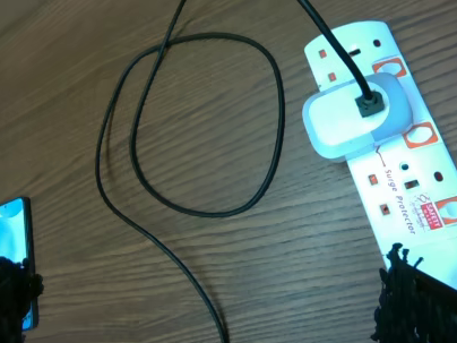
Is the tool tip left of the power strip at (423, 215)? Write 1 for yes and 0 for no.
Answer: 1
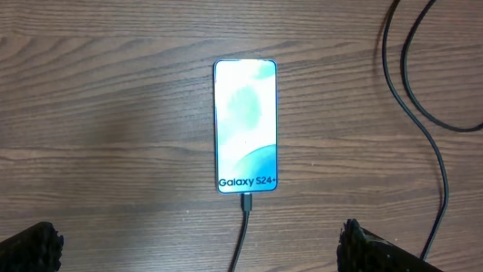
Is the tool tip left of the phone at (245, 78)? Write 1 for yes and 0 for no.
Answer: 1
